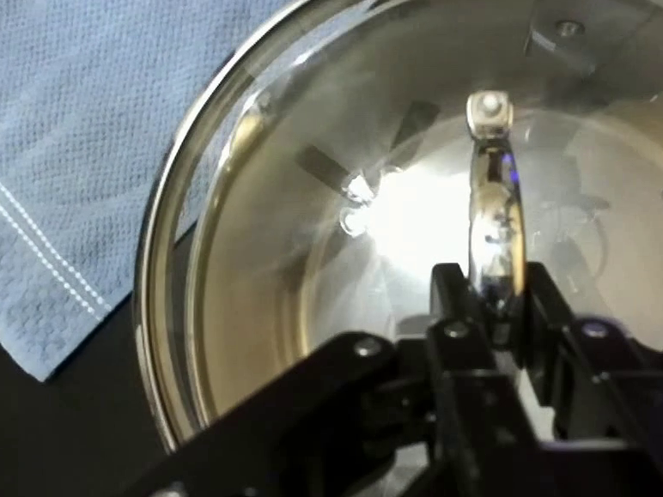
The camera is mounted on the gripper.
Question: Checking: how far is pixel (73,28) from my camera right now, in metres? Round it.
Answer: 0.41 metres

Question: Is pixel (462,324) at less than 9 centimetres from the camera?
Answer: no

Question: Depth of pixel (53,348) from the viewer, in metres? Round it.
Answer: 0.38 metres

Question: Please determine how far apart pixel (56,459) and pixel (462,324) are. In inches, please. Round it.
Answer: 13 inches

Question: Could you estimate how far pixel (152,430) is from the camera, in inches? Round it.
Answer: 14 inches

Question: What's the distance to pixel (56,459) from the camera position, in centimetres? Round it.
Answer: 38 centimetres

